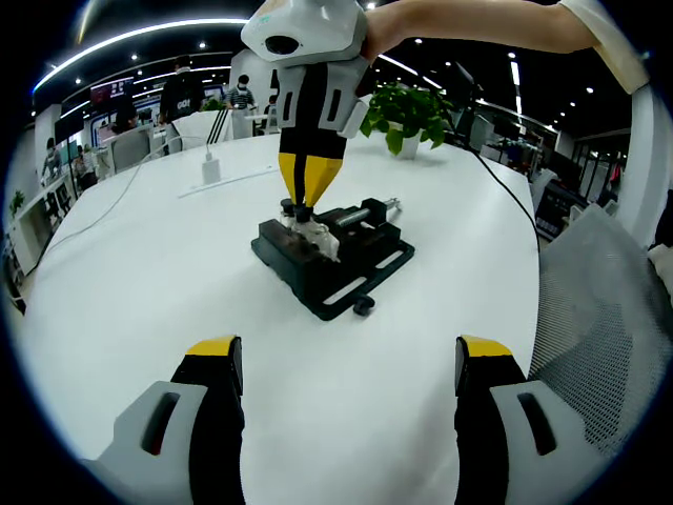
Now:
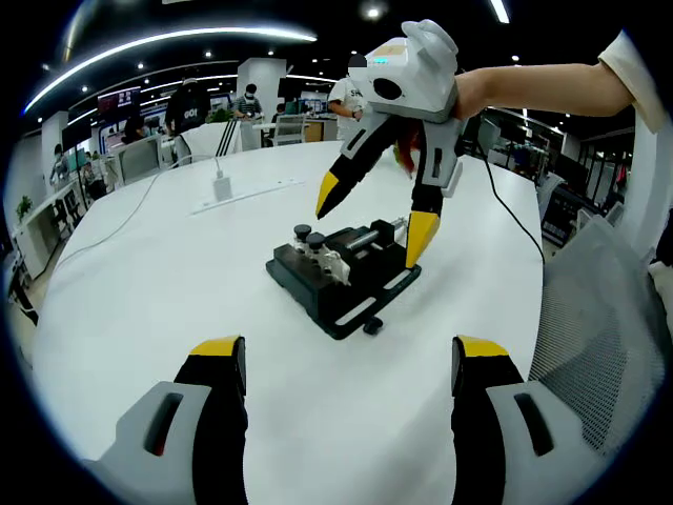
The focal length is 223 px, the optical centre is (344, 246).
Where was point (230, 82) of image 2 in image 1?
[223, 74]
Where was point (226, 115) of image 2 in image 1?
[218, 106]
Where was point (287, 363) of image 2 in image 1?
[271, 346]
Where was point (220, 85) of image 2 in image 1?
[213, 77]
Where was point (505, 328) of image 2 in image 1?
[503, 313]
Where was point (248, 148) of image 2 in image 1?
[239, 137]
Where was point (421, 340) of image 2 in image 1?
[415, 322]
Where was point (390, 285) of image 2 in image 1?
[382, 265]
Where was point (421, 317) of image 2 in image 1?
[415, 298]
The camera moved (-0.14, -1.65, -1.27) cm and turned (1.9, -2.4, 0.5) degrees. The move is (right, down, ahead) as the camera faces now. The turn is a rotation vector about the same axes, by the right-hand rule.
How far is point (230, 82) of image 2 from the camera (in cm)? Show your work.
Match in image 1: (223, 74)
Lens distortion: too large to triangulate
Estimated depth ~ 443.6 cm
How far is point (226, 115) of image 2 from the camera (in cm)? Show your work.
Match in image 1: (218, 106)
Lens distortion: too large to triangulate
Estimated depth ~ 274.0 cm
